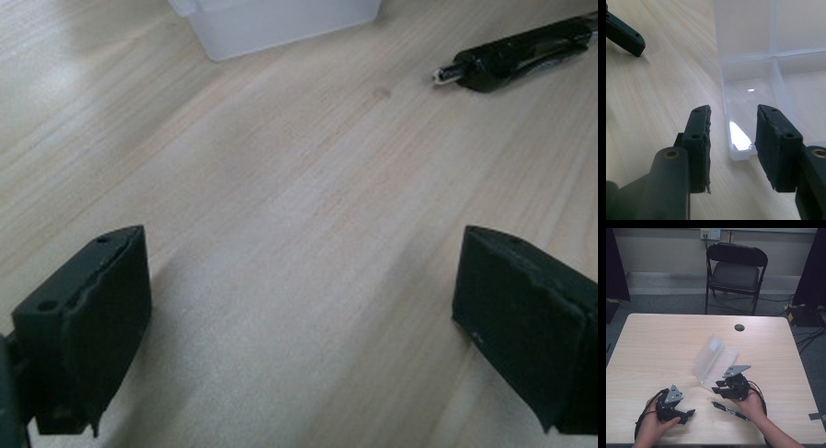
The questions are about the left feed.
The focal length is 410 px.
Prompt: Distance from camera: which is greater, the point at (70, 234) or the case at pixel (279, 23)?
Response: case at pixel (279, 23)

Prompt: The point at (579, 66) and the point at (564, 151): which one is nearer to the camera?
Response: point at (564, 151)

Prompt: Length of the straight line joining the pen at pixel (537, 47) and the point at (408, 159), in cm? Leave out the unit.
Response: 6.5

